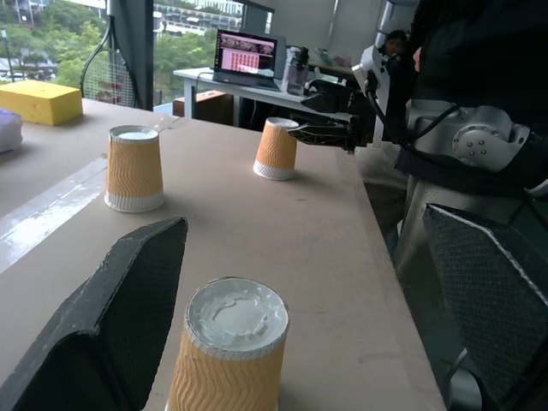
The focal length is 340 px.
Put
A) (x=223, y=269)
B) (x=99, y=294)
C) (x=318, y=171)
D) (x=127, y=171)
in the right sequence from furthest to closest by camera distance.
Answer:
(x=318, y=171) > (x=127, y=171) > (x=223, y=269) > (x=99, y=294)

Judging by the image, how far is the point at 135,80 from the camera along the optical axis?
4.549 ft

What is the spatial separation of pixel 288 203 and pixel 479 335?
1.311ft

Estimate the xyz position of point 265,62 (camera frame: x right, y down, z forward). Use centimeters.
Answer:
(-3.8, -62.0, 144.6)

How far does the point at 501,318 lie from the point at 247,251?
0.982 feet

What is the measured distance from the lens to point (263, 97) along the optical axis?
52.76 inches

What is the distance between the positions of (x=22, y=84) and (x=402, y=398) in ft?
2.424

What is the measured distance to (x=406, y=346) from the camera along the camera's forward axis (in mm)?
279

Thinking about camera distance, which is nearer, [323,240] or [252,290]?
[252,290]

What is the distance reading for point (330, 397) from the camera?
8.89 inches

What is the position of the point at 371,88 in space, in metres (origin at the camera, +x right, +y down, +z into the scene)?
(0.104, -0.129, 0.365)

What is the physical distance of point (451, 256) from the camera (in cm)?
8.6

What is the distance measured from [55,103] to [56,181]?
0.235 meters

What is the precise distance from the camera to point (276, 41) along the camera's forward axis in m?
1.412

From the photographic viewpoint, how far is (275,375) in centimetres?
17.5

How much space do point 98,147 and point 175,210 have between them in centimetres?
22.5

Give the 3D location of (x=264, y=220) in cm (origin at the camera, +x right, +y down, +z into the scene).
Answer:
(-1.3, 1.6, 41.6)

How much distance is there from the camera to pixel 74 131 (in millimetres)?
576

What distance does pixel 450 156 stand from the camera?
1.235 feet

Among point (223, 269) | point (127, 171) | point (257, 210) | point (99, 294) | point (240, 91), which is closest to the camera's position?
point (99, 294)

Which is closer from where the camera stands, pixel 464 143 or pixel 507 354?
pixel 507 354

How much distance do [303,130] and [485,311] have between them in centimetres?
40.9

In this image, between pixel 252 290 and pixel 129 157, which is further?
pixel 129 157
